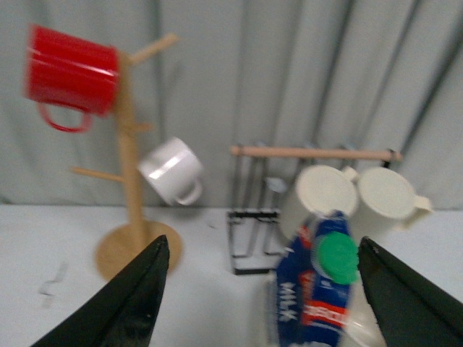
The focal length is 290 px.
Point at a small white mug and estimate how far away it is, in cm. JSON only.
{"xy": [172, 169], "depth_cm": 36.4}
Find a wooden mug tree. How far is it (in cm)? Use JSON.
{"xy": [129, 166], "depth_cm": 34.3}
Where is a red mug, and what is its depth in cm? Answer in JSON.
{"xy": [71, 69], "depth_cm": 24.7}
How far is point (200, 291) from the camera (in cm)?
39.7
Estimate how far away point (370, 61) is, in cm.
38.6
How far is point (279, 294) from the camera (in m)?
0.271
